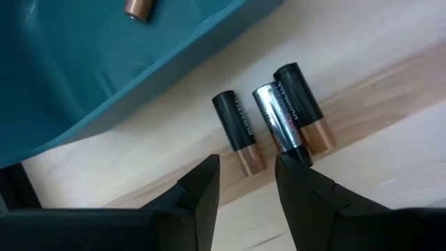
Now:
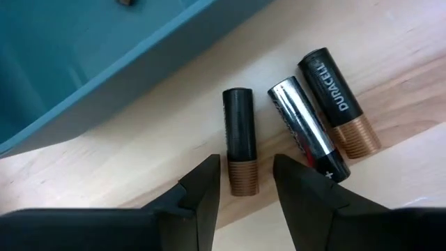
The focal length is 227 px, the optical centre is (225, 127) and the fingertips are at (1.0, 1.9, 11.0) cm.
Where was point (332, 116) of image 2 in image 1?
[298, 119]
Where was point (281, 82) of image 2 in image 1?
[261, 89]
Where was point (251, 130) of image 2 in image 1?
[243, 126]
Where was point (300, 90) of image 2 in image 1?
[275, 96]
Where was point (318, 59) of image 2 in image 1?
[288, 72]
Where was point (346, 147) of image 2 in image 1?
[309, 144]
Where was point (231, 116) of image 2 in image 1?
[224, 115]
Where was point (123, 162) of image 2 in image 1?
[142, 153]
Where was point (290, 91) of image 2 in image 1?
[269, 95]
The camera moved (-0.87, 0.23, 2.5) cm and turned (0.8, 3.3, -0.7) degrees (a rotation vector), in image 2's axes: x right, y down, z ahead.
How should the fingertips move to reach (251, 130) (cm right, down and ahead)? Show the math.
Same point in image 1: (243, 126)
Lens distortion: small
Corrected for the turn = (243, 126) rotated by (-0.8, -3.3, 0.7) degrees = (230, 129)
Parallax in x = 230 - 251 = -21 px
Pixels from centre = 230 - 225 = 5 px
Depth = (focal length * move right - pixels from centre * move ahead) / parallax = (227 * (-0.87) - 5 * 2.5) / (-21) = (-197.49 - 12.5) / (-21) = -209.99 / (-21) = 10.0 cm
Right of the camera = (x - centre x) * depth / focal length = (251 - 225) * 10.0 / 227 = 1.1 cm
Down from the camera = (y - centre y) * depth / focal length = (130 - 127) * 10.0 / 227 = 0.1 cm
From the fingertips = (right, down, depth) - fingertips = (1.1, 0.1, 10.0) - (1.0, 1.9, 11.0) = (0.1, -1.8, -1.0) cm
Between the fingers? no
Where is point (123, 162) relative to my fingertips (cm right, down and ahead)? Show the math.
Same point in image 1: (142, 153)
Lens distortion: small
Corrected for the turn = (142, 153) rotated by (-0.8, -3.3, 0.7) degrees = (126, 156)
Parallax in y = 156 - 162 = -6 px, too small to triangulate
Estimated depth: about 12.0 cm
Right of the camera = (x - centre x) * depth / focal length = (123 - 225) * 12.0 / 227 = -5.4 cm
Down from the camera = (y - centre y) * depth / focal length = (162 - 127) * 12.0 / 227 = 1.9 cm
From the fingertips = (right, down, depth) - fingertips = (-5.4, 1.9, 12.0) - (1.0, 1.9, 11.0) = (-6.4, 0.0, 1.0) cm
Between the fingers? no
